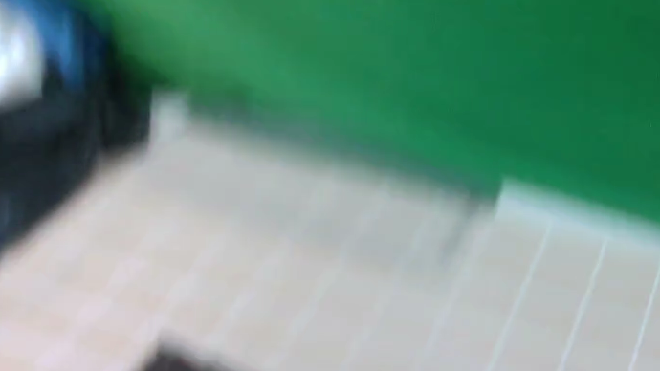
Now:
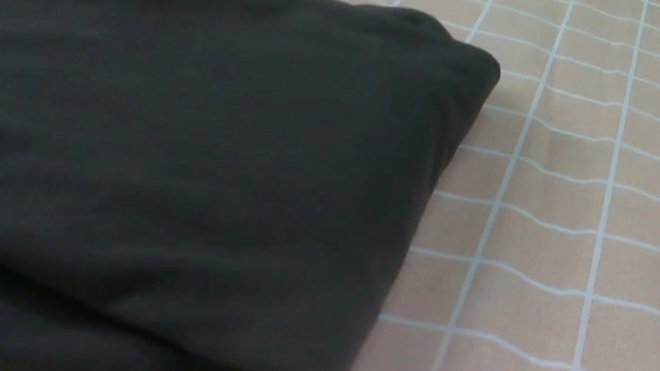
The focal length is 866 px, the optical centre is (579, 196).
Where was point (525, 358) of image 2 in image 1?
out of view
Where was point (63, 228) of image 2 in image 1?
out of view
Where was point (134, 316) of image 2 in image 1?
out of view
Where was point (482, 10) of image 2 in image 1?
out of view
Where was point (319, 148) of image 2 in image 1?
out of view
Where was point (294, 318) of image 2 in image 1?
out of view
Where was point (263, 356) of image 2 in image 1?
out of view
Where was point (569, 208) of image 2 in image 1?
out of view
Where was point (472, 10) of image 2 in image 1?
out of view
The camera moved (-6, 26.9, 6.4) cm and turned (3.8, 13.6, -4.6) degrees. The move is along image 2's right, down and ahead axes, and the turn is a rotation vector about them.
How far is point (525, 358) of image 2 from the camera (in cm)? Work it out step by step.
Match in image 1: out of view, so can't triangulate
Depth by eye ≈ 29.9 cm
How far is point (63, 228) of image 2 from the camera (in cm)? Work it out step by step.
Match in image 1: out of view, so can't triangulate
Depth by eye ≈ 26.0 cm
